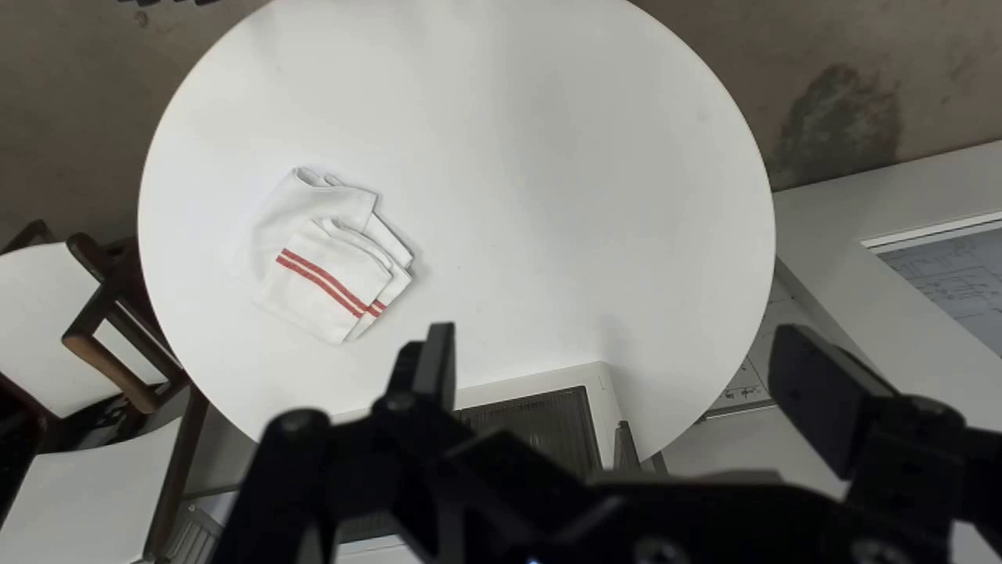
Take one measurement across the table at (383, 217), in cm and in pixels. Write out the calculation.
Actual size ≈ 84.4 cm
Edge pixels: (139, 206), (775, 236)
Size in the image = √((775 − 139)² + (236 − 206)²) = 637 px
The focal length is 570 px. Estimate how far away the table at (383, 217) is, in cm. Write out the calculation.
Distance from the camera = focal length × actual size ÷ size in the image = 570 × 84.4 ÷ 637 = 75.5 cm
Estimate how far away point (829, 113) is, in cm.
133.8
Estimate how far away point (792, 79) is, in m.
1.298
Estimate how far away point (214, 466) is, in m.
1.418
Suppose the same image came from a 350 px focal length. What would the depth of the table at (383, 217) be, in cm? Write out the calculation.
Distance from the camera = focal length × actual size ÷ size in the image = 350 × 84.4 ÷ 637 = 46.4 cm
